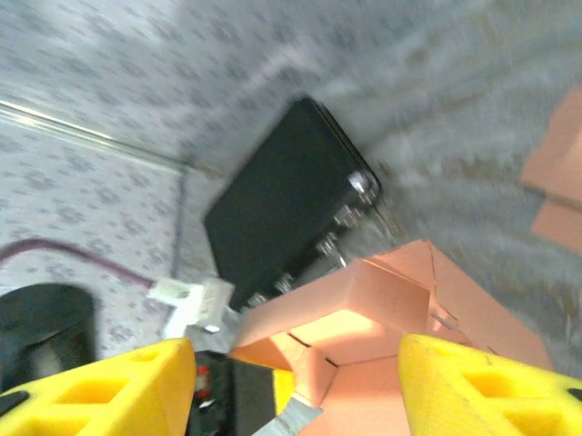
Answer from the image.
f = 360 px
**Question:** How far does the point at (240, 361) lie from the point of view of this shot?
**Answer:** 10.7 inches

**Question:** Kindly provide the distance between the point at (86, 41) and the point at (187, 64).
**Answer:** 5.8 inches

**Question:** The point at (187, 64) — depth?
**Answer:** 22.7 inches

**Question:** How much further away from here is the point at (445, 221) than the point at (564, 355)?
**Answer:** 3.8 inches

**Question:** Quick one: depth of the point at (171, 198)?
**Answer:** 35.3 inches

